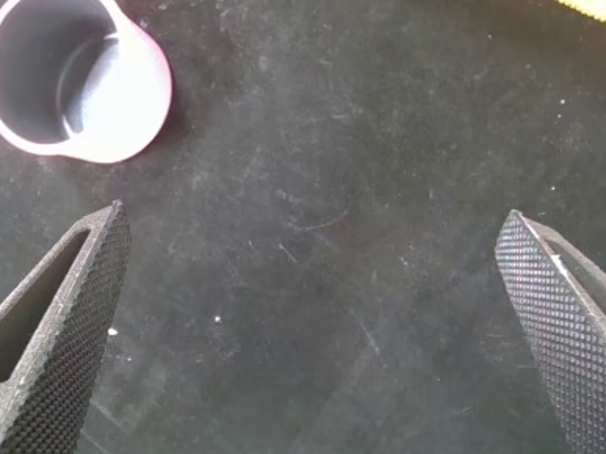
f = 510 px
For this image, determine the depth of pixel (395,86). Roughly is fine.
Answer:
10 inches
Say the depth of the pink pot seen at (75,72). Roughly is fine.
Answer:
12 inches
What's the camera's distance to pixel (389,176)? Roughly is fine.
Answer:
10 inches
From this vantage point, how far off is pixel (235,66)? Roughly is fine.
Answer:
11 inches
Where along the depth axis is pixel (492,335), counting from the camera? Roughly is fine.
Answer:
10 inches
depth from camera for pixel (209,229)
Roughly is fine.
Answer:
11 inches
